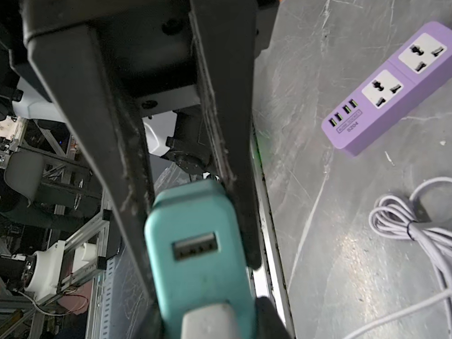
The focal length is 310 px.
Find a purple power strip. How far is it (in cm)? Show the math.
Location: (434, 55)
Endpoints: (378, 68), (412, 109)
Apparent size = sqrt((412 - 378)**2 + (109 - 68)**2) = 53 px
Actual size ~ 5.7 cm
Depth = focal length * actual size / apparent size = 310 * 5.7 / 53 = 33.3 cm
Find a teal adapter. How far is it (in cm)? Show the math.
Location: (191, 225)
Endpoints: (153, 276), (244, 257)
Apparent size = sqrt((244 - 153)**2 + (276 - 257)**2) = 93 px
Actual size ~ 2.5 cm
Depth = focal length * actual size / apparent size = 310 * 2.5 / 93 = 8.3 cm
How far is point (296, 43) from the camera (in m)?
0.526
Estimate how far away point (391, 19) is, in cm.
40.3
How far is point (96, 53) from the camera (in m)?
0.093
